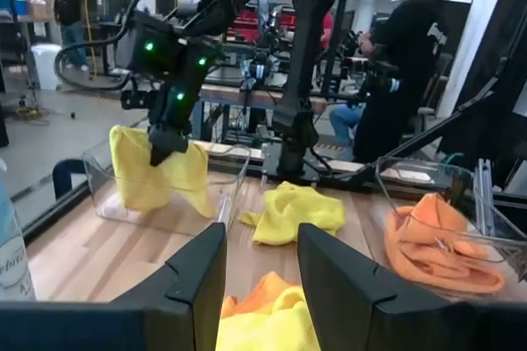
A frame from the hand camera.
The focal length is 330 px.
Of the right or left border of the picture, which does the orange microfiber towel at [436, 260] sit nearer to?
right
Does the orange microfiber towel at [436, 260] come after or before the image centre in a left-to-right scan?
after
